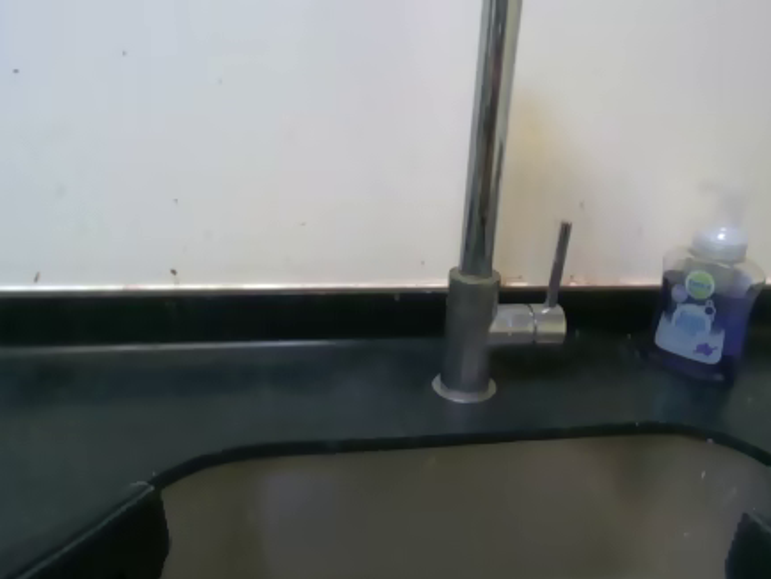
Operator: Which lies nearer to the arm's fingertips, the faucet at column 485, row 214 or the soap bottle at column 707, row 308?
Robot: The faucet.
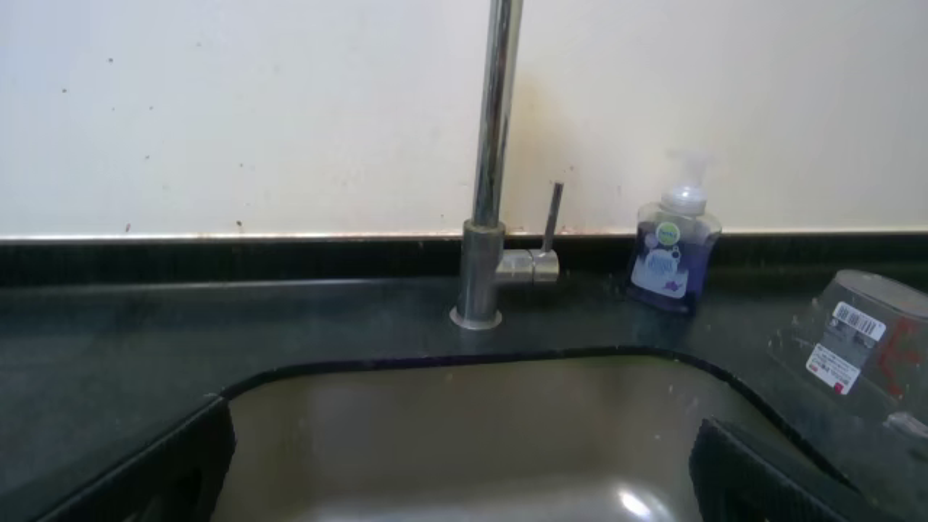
Operator: Which lies nearer to the arm's fingertips, the soap bottle at column 674, row 254 or the faucet at column 493, row 173?
Robot: The faucet.
